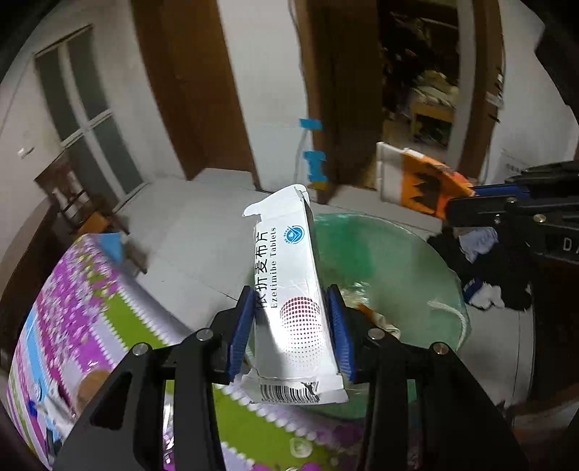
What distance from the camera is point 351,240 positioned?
0.311 meters

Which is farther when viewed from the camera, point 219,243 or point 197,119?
point 197,119

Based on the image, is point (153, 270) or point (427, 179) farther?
point (153, 270)

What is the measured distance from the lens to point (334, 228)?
29.7 centimetres

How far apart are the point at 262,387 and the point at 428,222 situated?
144.2 centimetres

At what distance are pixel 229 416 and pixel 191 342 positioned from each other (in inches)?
5.18

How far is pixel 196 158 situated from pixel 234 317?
2196mm

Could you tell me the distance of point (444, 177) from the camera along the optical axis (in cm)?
11.0

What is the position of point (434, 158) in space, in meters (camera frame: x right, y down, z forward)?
(1.411, -0.807, 1.748)

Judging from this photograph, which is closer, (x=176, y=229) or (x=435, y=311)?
(x=435, y=311)

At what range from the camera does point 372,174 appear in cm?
162.0

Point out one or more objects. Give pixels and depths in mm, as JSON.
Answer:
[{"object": "white tablet box", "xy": [289, 290], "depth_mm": 109}, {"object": "green trash bin", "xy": [398, 268], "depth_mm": 285}]

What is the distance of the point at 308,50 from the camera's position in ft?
2.448

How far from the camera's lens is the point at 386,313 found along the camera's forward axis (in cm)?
30.1

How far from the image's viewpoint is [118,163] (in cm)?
170.8

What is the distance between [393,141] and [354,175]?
89.1cm

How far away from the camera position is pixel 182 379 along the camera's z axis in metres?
0.052

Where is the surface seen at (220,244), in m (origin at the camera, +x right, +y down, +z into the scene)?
(-0.434, 0.026, 1.321)
